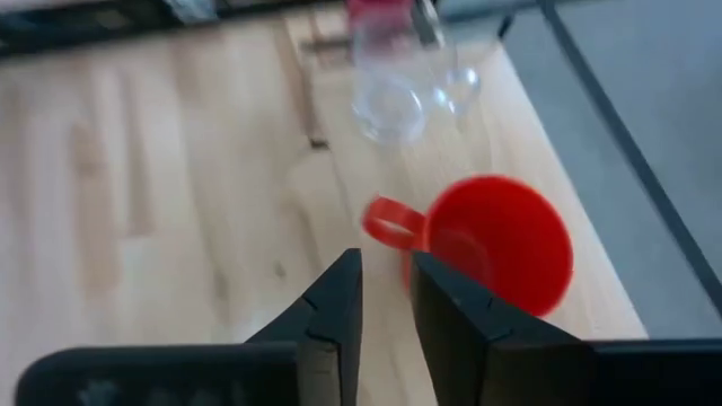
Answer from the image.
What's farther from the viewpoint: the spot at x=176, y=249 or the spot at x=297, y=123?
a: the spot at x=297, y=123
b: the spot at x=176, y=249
a
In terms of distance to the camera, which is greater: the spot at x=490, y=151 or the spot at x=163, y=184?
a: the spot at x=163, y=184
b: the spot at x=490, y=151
a
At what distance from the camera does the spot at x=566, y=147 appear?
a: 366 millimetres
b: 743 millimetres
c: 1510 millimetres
c
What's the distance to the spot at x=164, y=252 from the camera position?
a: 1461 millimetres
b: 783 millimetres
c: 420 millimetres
c
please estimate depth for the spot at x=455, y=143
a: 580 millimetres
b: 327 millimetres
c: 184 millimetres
b
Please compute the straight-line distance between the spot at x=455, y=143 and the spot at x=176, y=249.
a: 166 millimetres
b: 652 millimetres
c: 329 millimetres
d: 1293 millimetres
c
